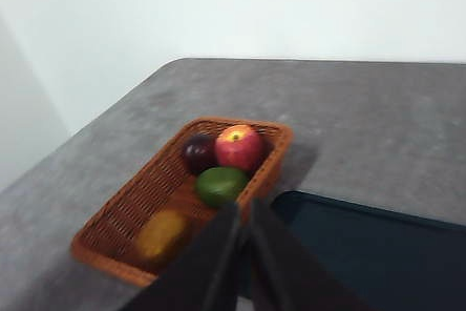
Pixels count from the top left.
(1) Please report the left/right offset of the flat black rectangular tray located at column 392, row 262 from the gripper.
Options: 0.16 m right | 0.16 m left
Solution: 0.16 m right
(2) Do the fingers need to come up or go down in the wrist cam's view to aim at the flat black rectangular tray?
Options: down | up
Solution: down
(3) In gripper-forward terms, how far away is the flat black rectangular tray from the tips?
Options: 0.30 m | 0.16 m
Solution: 0.30 m
